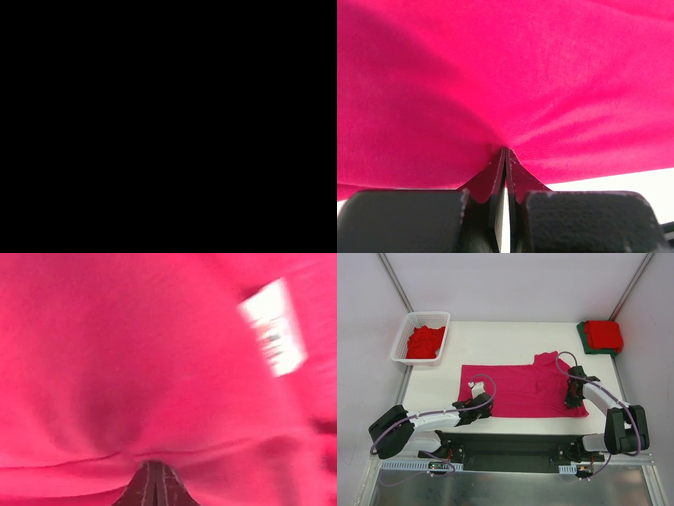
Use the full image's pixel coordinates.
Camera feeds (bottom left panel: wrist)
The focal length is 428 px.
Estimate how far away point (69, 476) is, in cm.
15.9
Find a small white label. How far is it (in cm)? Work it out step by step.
Position in the image: (275, 327)
Edge pixels: (259, 338), (295, 321)
Size in the image = √((295 − 259)² + (338 − 321)²) = 40 px
Physical size ≈ 1.2 cm
Distance = focal length × physical size ÷ size in the image = 428 × 1.2 ÷ 40 = 12.8 cm
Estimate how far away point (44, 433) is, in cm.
14.5
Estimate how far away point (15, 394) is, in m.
0.137
